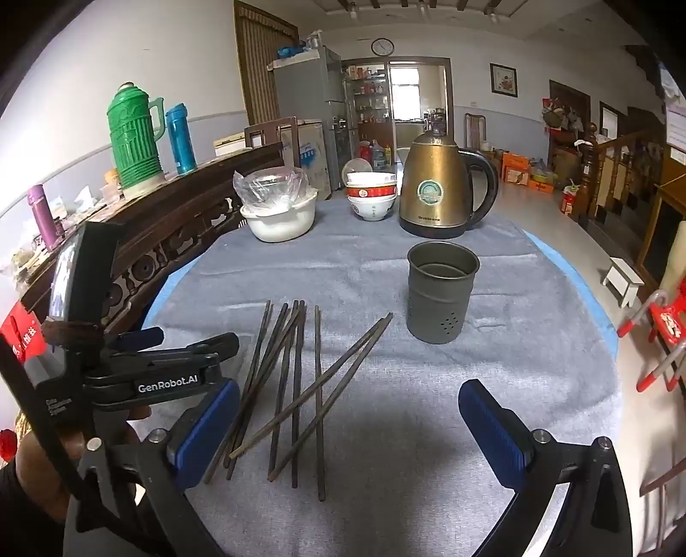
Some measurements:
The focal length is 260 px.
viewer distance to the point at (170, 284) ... 0.48 m
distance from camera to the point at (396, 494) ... 0.18 m
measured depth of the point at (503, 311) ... 0.33 m
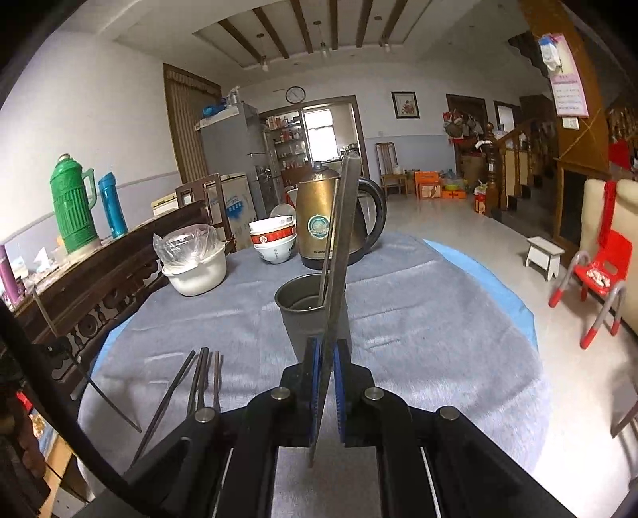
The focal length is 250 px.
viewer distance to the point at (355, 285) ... 0.46 m
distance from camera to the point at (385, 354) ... 0.30 m
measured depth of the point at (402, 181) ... 3.99 m
